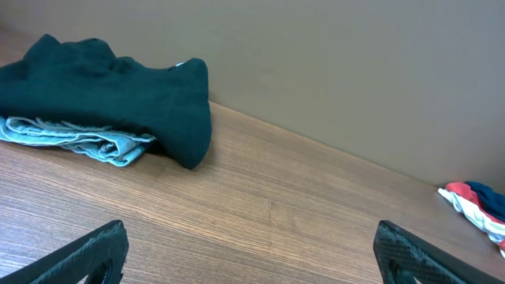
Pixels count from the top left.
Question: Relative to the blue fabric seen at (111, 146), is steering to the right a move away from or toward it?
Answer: away from

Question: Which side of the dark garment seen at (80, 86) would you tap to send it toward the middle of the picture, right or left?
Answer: left

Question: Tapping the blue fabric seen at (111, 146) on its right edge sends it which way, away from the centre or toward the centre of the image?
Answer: away from the centre

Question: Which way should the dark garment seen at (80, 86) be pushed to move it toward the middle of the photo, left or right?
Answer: right

